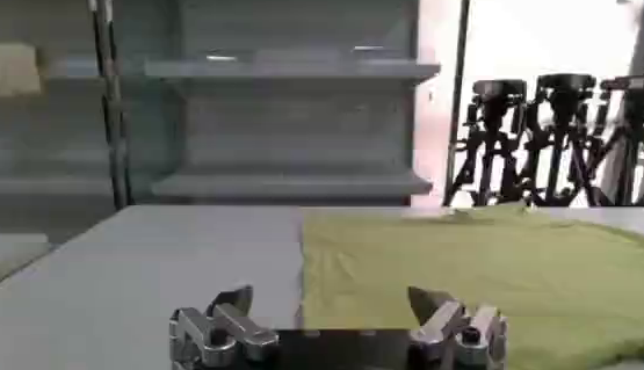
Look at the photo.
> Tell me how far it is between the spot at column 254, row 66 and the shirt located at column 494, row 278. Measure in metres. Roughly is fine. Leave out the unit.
0.9
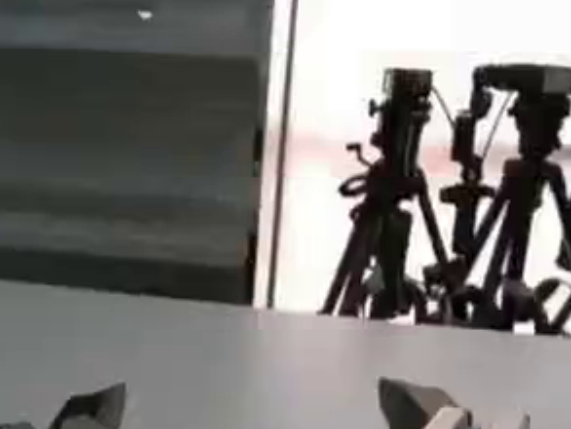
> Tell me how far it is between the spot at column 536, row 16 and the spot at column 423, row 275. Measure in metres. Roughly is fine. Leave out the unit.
0.7
